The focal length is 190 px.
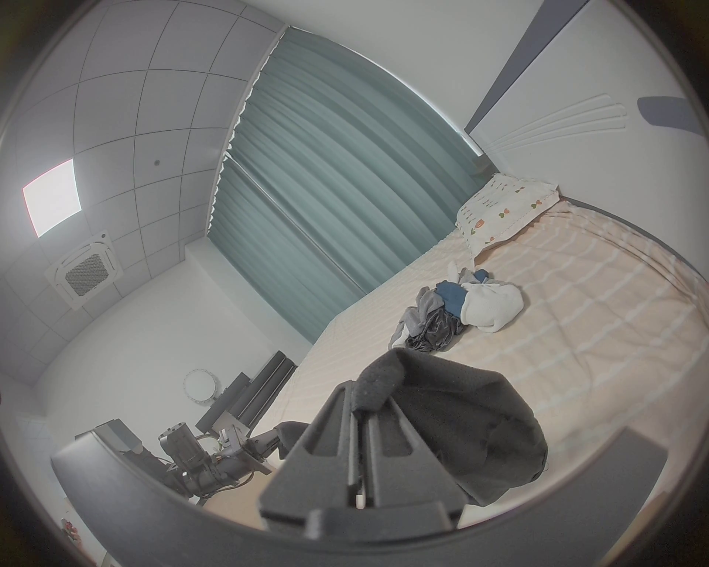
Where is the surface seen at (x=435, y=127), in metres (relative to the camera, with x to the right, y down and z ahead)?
(0.637, -1.205, 1.163)

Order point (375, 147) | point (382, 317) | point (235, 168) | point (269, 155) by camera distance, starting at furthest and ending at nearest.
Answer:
point (235, 168)
point (269, 155)
point (375, 147)
point (382, 317)

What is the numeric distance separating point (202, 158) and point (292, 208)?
1.391m

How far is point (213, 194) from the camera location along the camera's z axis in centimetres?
234.4

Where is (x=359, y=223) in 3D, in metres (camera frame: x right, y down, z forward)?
(0.063, -0.581, 1.830)

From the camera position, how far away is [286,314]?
10.244 feet

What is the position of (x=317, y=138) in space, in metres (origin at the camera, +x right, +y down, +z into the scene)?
(-0.341, -1.349, 1.517)

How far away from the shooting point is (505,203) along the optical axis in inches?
23.55

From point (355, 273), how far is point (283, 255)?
1021mm

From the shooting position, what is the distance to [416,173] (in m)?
1.408

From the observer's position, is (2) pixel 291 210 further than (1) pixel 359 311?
Yes

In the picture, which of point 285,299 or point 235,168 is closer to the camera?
point 235,168

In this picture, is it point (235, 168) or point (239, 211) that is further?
point (239, 211)

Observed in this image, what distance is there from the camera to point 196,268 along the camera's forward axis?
2749 mm

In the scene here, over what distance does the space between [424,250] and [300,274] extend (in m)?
1.586

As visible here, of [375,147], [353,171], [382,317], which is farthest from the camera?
[353,171]

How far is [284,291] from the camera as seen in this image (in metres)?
2.817

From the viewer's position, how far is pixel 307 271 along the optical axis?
7.897ft

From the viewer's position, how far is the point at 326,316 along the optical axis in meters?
2.732

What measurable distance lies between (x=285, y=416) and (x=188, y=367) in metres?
2.440

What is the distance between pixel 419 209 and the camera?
5.102 ft

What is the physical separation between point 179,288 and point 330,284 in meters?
2.692

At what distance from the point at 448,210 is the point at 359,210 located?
81.4cm
